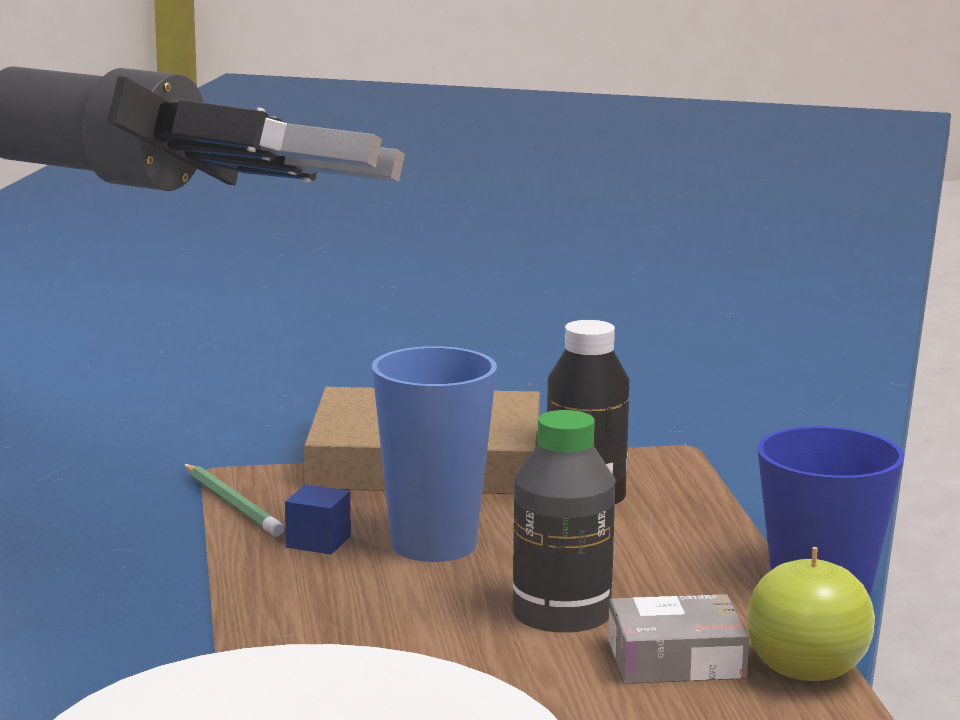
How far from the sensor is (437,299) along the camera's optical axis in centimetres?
172.6

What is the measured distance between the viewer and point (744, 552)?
4.058 ft

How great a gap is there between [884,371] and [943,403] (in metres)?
2.117

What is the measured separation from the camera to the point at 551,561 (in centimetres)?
112.0

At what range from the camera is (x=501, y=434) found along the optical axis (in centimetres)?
133.6

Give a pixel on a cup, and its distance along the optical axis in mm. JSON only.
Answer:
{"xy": [434, 447], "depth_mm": 1190}

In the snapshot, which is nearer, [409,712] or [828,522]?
[409,712]

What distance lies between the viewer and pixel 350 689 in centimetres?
103.9

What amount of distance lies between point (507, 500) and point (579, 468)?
0.665 ft

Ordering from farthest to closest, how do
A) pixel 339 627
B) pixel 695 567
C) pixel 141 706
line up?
pixel 695 567, pixel 339 627, pixel 141 706

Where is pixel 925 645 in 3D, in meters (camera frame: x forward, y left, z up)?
(2.723, -0.575, -0.368)

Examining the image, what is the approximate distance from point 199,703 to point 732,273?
0.892m

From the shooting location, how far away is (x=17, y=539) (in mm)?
1249

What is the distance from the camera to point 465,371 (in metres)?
1.237

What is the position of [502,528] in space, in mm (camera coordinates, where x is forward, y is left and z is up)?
(1268, -14, -101)

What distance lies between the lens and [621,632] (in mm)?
1081

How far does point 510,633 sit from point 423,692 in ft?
0.360

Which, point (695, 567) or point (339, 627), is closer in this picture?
point (339, 627)
